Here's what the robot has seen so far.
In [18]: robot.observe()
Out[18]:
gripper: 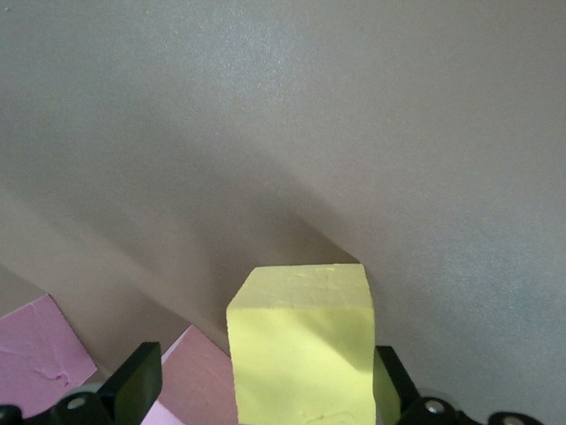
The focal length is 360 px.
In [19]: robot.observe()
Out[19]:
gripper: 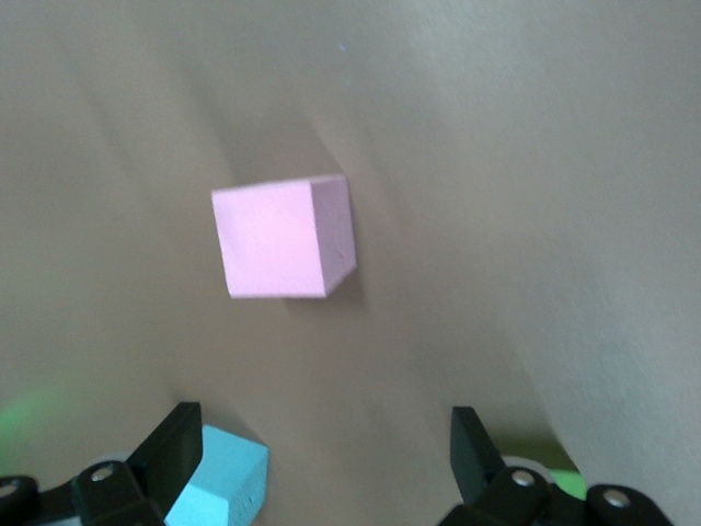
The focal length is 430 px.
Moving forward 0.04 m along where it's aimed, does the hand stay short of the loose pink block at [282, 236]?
Yes.
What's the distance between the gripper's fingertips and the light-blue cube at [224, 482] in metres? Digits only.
0.19
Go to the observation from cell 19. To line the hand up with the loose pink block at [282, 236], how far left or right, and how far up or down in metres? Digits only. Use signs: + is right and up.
(-0.03, +0.07)
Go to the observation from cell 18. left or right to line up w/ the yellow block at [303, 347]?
right
